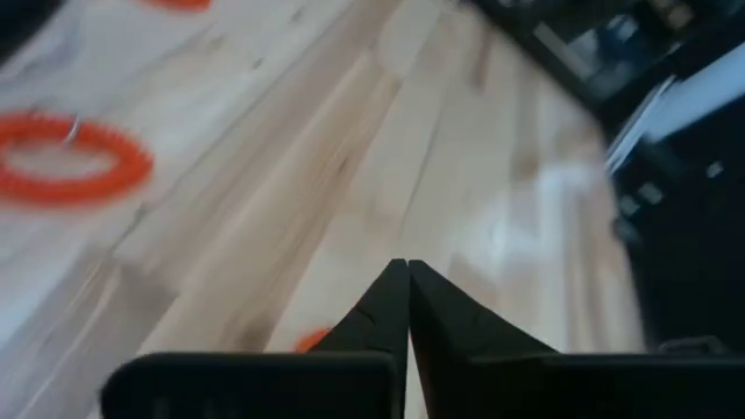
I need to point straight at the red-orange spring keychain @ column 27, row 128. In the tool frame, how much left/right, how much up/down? Left: 15.5 centimeters; up: 3.5 centimeters.
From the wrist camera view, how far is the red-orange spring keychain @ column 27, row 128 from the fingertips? 17.0 centimeters.
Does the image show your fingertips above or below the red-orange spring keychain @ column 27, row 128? Below.
